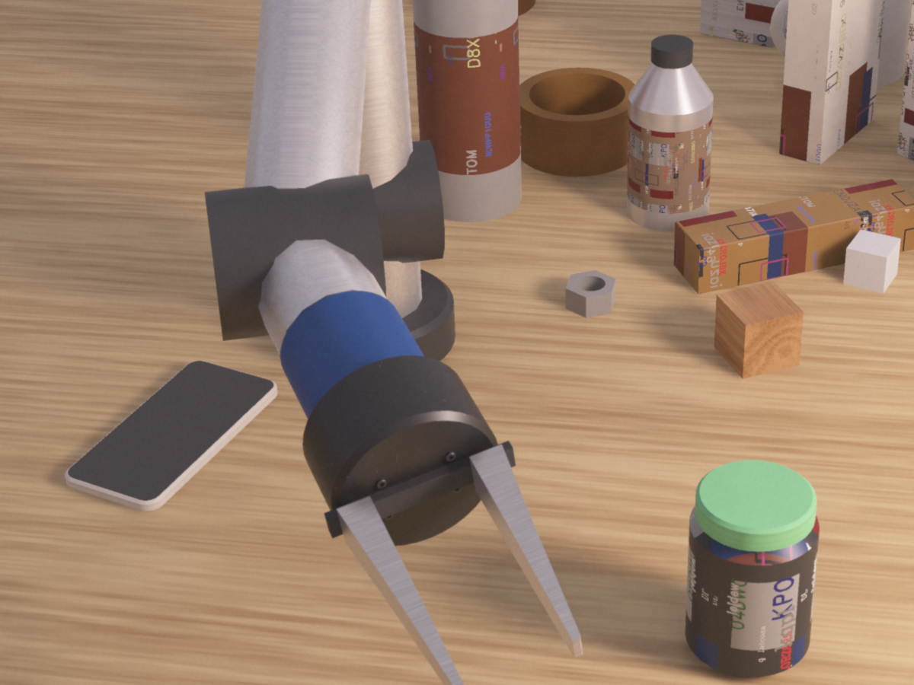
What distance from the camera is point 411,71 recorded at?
5.438ft

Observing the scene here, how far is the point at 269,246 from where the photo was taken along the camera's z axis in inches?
37.66

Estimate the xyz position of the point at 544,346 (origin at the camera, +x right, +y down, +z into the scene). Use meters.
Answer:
(0.059, 0.003, 1.285)

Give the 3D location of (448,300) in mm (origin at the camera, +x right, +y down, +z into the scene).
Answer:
(-6, -28, 1274)

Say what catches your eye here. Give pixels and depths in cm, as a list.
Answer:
- nut [590,294]: 130.7 cm
- phone [171,435]: 120.0 cm

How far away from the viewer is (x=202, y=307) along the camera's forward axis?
1343 mm

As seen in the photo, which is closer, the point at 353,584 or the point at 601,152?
the point at 353,584

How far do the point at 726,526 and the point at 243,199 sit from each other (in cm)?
29.6

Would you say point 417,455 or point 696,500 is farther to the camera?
point 696,500

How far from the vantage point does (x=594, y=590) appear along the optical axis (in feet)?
3.521

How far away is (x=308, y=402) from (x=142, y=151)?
69.8cm

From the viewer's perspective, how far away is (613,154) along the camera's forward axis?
1.483 metres

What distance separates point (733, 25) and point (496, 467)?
3.008 ft

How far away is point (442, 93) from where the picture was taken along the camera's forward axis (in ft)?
4.521

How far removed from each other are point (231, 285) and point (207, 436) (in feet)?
0.856

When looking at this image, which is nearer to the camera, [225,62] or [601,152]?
[601,152]

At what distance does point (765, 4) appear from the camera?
5.423 ft

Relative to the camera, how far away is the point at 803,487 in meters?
0.979
